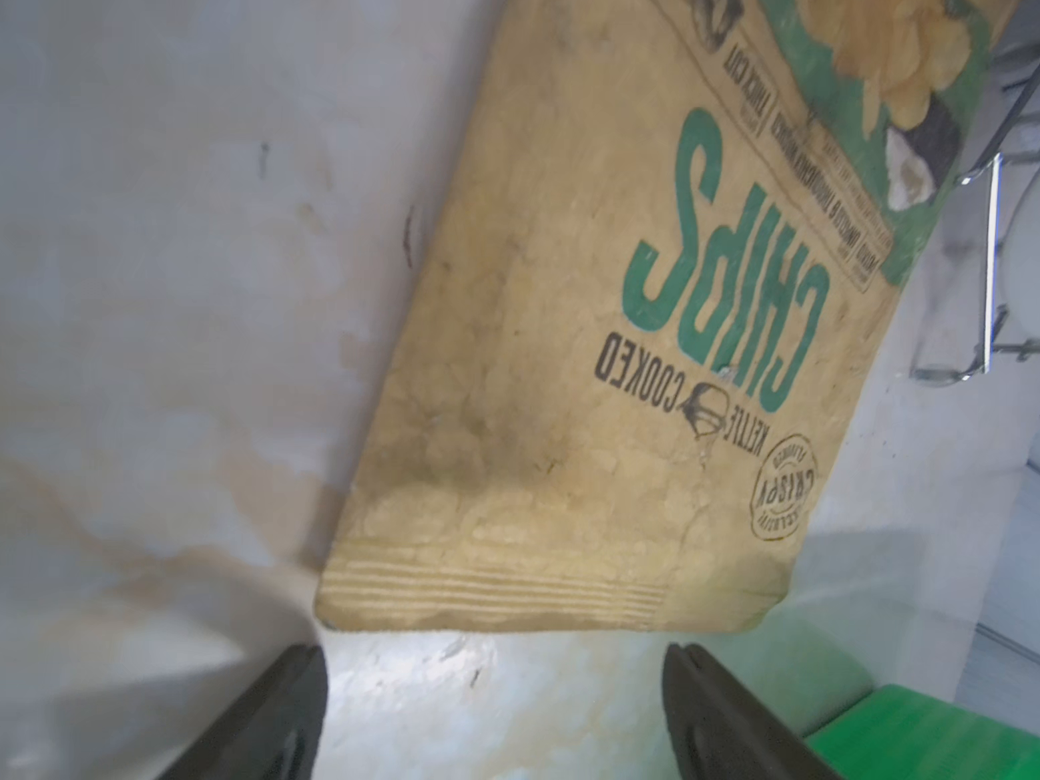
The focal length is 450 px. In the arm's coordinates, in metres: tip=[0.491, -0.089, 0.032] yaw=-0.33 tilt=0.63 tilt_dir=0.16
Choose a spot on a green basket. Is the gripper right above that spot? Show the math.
Green basket: at (903, 736)
Spot straight below the gripper: (447, 617)
Gap right in the image ≈ 0.288 m
Gap up in the image ≈ -0.165 m
Image right, in the arm's axes = (cos(yaw), sin(yaw)) = (cos(-0.33), sin(-0.33)) = (0.946, -0.324)
Image up, in the arm's axes = (-sin(yaw), cos(yaw)) = (0.324, 0.946)
Move = gap right * image right + gap up * image up = 0.288 * (0.946, -0.324) + (-0.165) * (0.324, 0.946) = (0.219, -0.249) m
New position = tip + move = (0.491, -0.089) + (0.219, -0.249) = (0.710, -0.338) m
Length of the move = sqrt(0.219^2 + (-0.249)^2) = 0.332 m
Lined up (within 0.02 m)? 0.332 >= 0.02, so no
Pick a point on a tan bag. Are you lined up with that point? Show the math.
Tan bag: at (703, 180)
Spot straight below the gripper: (447, 617)
Gap right in the image ≈ 0.070 m
Gap up in the image ≈ 0.098 m
Image right, in the arm's axes = (cos(yaw), sin(yaw)) = (cos(-0.33), sin(-0.33)) = (0.946, -0.324)
Image up, in the arm's axes = (-sin(yaw), cos(yaw)) = (0.324, 0.946)
Move = gap right * image right + gap up * image up = 0.070 * (0.946, -0.324) + 0.098 * (0.324, 0.946) = (0.098, 0.070) m
New position = tip + move = (0.491, -0.089) + (0.098, 0.070) = (0.589, -0.019) m
Length of the move = sqrt(0.098^2 + 0.070^2) = 0.120 m
Lined up (within 0.02 m)? 0.120 >= 0.02, so no
